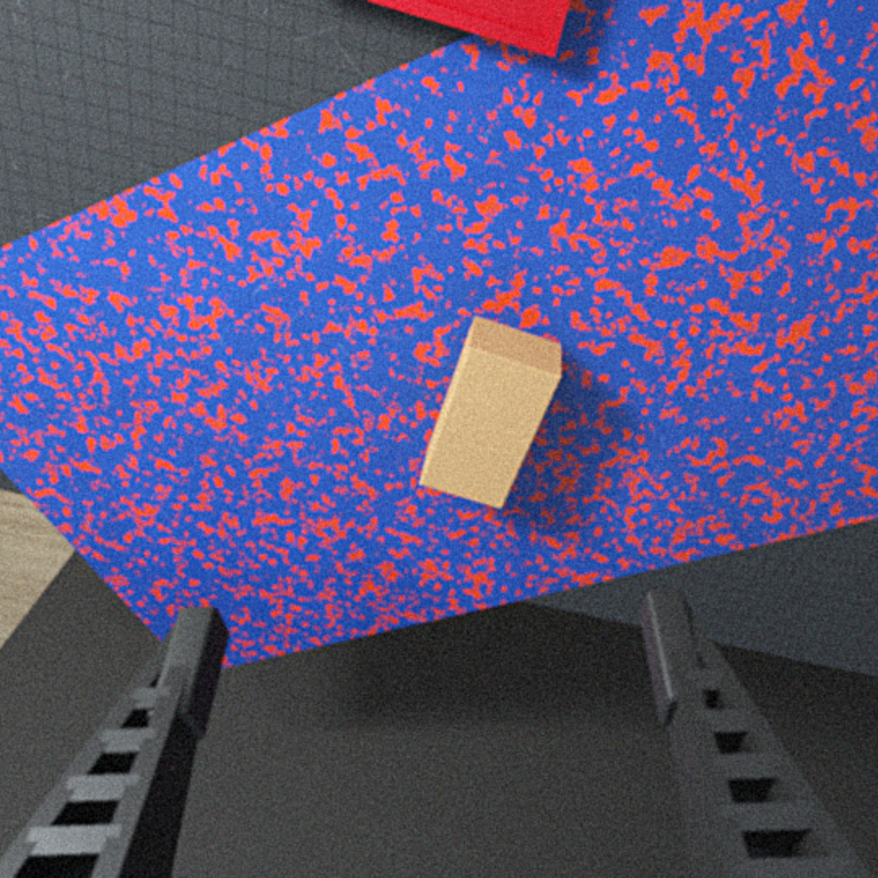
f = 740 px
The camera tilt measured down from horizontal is 55°.
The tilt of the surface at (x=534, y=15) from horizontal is 0°.
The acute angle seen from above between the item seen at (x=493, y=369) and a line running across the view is 74°.
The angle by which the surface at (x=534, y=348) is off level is 90°.
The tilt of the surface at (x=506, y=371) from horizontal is 1°.
